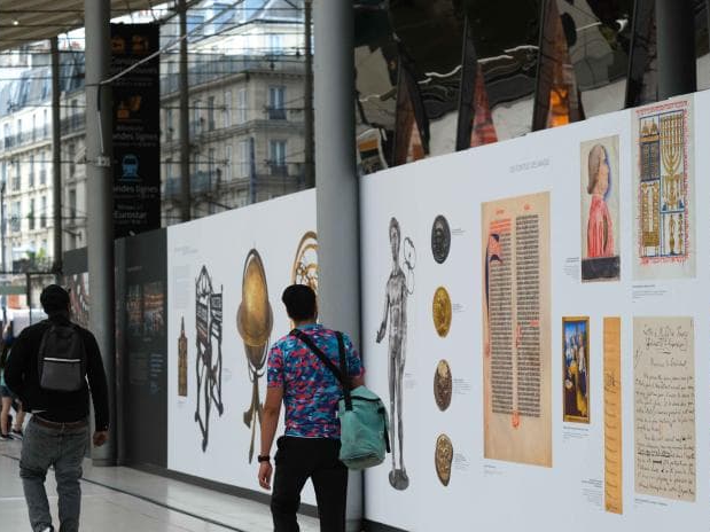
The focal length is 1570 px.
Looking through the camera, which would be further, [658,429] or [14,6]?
[14,6]

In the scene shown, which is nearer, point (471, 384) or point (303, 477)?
point (303, 477)

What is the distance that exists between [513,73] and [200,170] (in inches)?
915

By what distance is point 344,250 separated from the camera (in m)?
11.4

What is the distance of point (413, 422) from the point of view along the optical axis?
34.8ft

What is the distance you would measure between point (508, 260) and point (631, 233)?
1.37 metres

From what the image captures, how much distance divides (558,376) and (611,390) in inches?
22.8

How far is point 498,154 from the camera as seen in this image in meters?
9.34

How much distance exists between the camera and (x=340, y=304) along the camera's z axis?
11329 millimetres

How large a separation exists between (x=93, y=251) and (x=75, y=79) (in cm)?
2360

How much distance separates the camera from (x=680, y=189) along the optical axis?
24.6ft

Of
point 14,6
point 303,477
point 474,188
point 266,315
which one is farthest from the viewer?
point 14,6

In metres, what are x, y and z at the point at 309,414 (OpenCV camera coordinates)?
(-0.22, 0.71, 7.52)

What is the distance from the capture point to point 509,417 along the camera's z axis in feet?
30.0

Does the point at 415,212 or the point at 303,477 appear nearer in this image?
the point at 303,477

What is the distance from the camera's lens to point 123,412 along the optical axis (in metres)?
18.9

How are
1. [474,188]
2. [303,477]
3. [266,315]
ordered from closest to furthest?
[303,477] → [474,188] → [266,315]

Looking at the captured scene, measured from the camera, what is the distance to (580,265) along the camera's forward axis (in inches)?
331

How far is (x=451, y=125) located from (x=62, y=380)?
24.1 ft

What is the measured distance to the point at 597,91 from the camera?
500 inches

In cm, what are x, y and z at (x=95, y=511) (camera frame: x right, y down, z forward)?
(-226, 214, 1369)

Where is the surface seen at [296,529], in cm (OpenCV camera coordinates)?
(-28, 128, 763)

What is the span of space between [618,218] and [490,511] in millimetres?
2270
